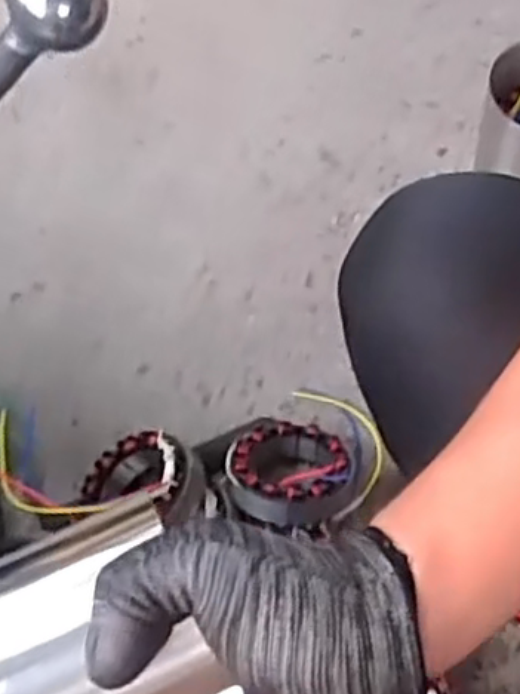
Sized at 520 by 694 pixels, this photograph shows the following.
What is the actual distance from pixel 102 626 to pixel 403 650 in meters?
0.10

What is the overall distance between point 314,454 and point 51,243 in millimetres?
381

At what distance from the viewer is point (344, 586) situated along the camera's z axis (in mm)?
316

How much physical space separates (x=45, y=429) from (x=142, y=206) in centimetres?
26.9

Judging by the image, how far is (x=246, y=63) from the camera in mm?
1166

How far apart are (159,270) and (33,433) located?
21.8 centimetres

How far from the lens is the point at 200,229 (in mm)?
1057

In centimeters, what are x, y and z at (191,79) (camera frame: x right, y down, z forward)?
(-7.4, -30.7, 116.3)

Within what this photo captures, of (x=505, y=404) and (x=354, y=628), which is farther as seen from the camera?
(x=505, y=404)

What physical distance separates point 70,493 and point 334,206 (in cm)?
41.5

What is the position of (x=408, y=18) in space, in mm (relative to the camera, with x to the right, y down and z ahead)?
(187, -401, 1198)

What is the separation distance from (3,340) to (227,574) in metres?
0.75

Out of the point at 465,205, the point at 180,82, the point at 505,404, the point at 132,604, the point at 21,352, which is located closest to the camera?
the point at 132,604

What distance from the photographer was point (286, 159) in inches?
43.17

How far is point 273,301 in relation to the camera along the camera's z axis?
1027 millimetres

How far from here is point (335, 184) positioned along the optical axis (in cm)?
107.6

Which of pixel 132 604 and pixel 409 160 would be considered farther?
pixel 409 160

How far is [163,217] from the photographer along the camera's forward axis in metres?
1.07

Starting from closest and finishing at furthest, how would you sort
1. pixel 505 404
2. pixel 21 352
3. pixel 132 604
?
pixel 132 604 < pixel 505 404 < pixel 21 352

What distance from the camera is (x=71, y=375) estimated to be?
3.257 feet

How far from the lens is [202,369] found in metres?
0.99

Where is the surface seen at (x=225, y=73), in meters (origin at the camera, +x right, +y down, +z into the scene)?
(-0.035, -0.316, 1.166)

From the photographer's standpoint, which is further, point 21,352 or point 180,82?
point 180,82
